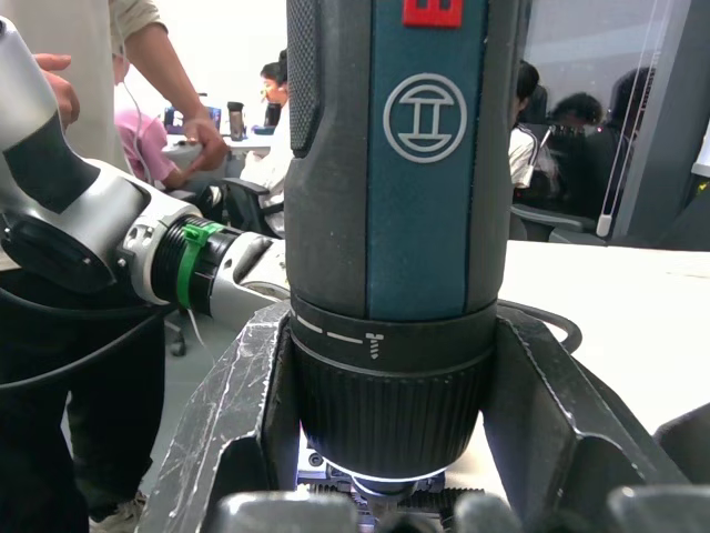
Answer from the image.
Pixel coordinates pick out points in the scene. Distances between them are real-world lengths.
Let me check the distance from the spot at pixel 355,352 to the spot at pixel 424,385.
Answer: Approximately 1.3 cm.
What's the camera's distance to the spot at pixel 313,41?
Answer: Approximately 6.3 cm.
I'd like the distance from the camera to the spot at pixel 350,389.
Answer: Approximately 7.2 cm.
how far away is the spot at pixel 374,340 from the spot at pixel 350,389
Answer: Approximately 1.1 cm.
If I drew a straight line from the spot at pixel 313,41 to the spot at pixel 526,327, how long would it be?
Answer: Approximately 5.8 cm.
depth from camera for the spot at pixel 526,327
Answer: Approximately 7.6 cm.
